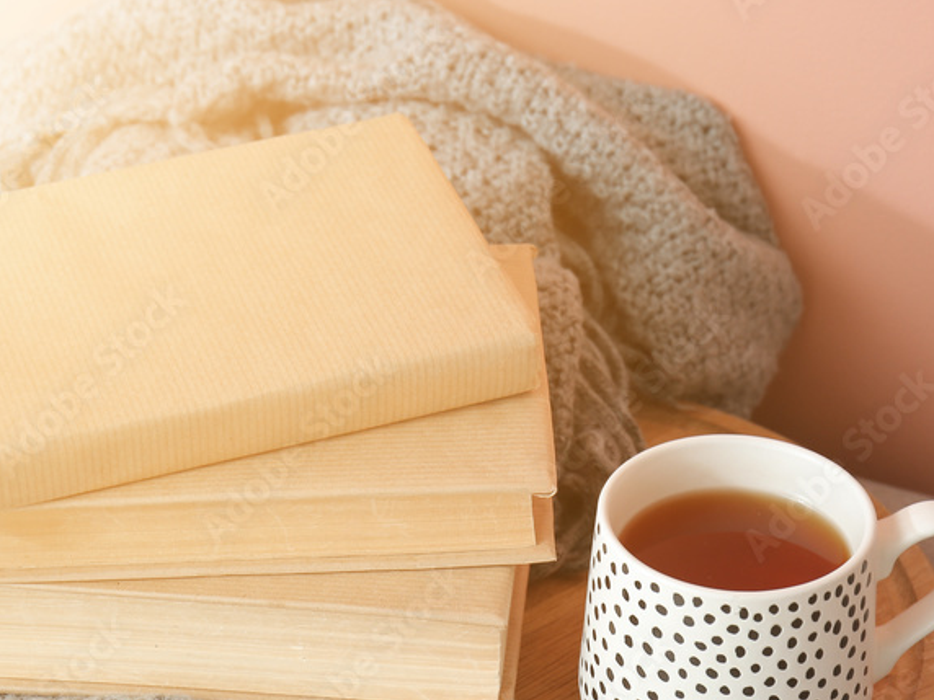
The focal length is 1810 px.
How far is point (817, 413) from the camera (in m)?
0.782
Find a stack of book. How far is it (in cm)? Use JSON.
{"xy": [208, 429], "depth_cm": 51.9}
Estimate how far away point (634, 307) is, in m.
0.689
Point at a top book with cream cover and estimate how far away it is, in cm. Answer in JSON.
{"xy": [167, 317], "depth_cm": 54.9}
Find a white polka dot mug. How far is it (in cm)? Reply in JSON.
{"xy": [750, 643], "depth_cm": 49.9}
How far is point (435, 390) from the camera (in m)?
0.536
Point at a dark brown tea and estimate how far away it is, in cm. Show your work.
Pixel: (735, 540)
Edges: (621, 532), (849, 550)
Apparent span = √((849 − 621)² + (550 − 532)²) = 229 px
True span ≈ 6.9 cm
Distance from the camera = focal length × true span / apparent span = 1810 × 6.9 / 229 = 54.5 cm
